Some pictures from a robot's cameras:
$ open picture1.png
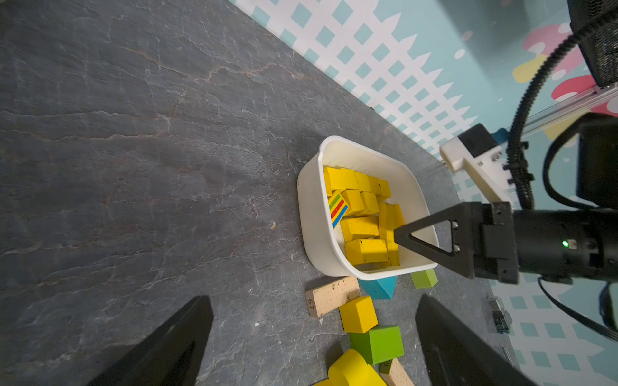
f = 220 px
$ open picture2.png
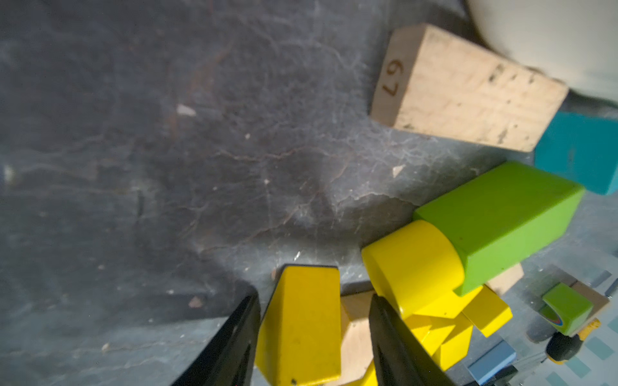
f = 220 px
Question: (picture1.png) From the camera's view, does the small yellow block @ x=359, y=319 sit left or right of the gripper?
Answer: Right

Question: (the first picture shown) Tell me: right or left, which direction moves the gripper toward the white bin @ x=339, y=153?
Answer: Right

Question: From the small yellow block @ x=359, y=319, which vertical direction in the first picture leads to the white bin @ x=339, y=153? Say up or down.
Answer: Up

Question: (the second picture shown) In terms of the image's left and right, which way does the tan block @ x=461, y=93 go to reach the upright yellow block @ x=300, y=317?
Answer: Left

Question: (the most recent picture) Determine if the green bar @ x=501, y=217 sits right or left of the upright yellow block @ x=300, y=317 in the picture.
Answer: Right

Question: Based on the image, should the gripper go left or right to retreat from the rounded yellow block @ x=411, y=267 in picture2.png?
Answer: Left

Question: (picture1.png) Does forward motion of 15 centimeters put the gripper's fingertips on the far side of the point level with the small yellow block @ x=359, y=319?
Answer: Yes

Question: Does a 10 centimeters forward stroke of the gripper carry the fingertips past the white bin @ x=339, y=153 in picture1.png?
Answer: No

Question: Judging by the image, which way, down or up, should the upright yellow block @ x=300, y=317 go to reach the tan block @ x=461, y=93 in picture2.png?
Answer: Up

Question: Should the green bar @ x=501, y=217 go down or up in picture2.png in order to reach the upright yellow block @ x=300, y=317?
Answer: Down

